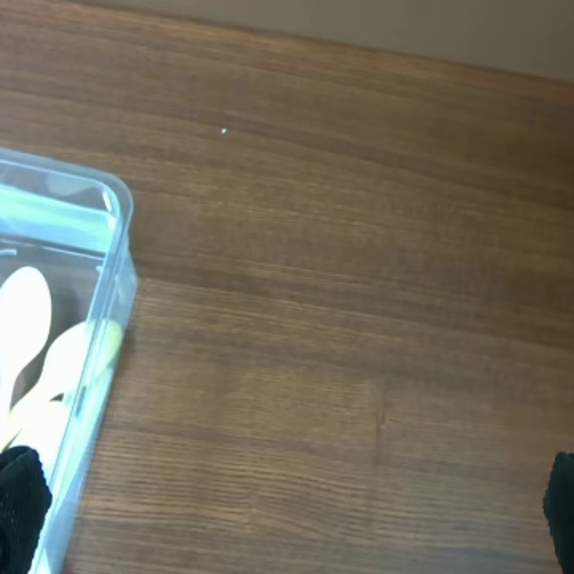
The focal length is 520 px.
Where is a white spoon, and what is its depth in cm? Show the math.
Position in the image: (21, 305)
Edges: (0, 434), (28, 267)
Span in pixels = √((28 − 0)² + (434 − 267)²) = 169 px
Real span ≈ 10.0 cm
Depth = focal length × real span ÷ span in pixels = 520 × 10.0 ÷ 169 = 30.8 cm
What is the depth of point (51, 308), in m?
0.334
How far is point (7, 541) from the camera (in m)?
0.083
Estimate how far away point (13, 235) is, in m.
0.338
